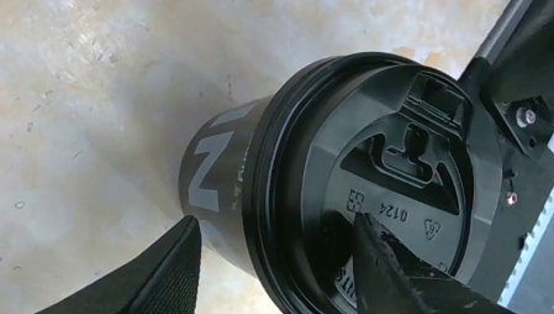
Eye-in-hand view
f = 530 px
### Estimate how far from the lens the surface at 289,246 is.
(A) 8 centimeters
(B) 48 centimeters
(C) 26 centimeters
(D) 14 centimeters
(D) 14 centimeters

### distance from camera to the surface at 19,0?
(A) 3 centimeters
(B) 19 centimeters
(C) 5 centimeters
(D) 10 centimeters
(B) 19 centimeters

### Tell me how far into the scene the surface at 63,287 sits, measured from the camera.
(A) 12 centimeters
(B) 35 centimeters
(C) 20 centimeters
(C) 20 centimeters

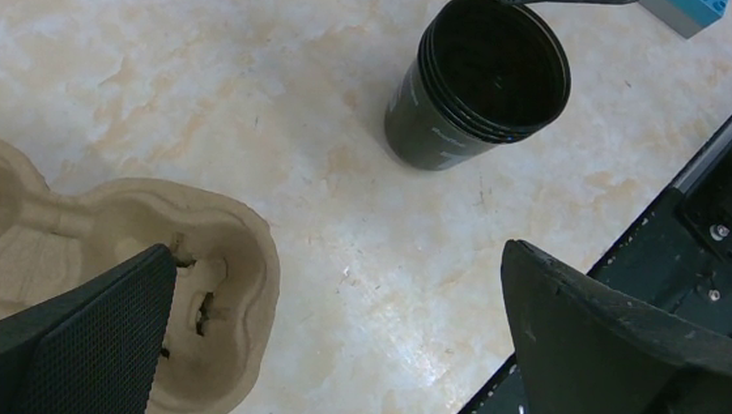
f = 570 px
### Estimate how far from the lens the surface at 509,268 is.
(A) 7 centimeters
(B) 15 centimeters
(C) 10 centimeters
(B) 15 centimeters

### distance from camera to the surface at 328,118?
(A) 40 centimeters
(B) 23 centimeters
(A) 40 centimeters

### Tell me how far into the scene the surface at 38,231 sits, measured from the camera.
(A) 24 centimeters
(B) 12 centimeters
(A) 24 centimeters

